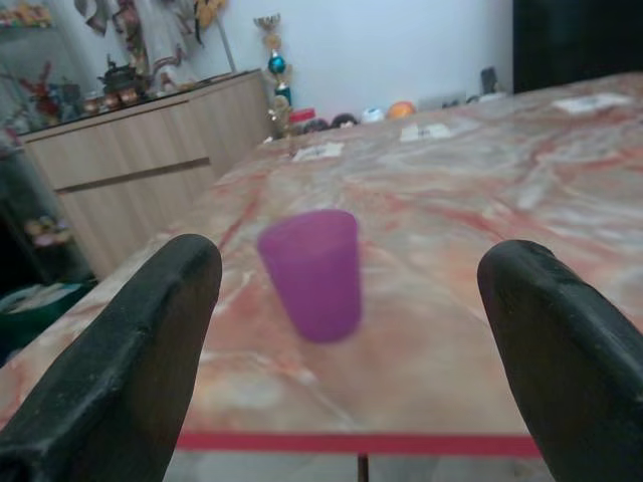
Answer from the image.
the cup seen at (312, 272) range from camera = 25.3cm.
farther target (pixel (274, 252), pixel (237, 94)) = Pixel (237, 94).
spatial distance pixel (425, 232) to the cup seen at (312, 272) = 20.0cm.
distance from camera to pixel (172, 145) = 109.1cm.
nearest pick (pixel (454, 325), pixel (462, 218)) = Pixel (454, 325).
depth reading for pixel (425, 232) = 41.8cm.
measured distance pixel (172, 145) to pixel (274, 252) = 93.5cm.
pixel (237, 94)–pixel (235, 364) distance = 115.1cm.
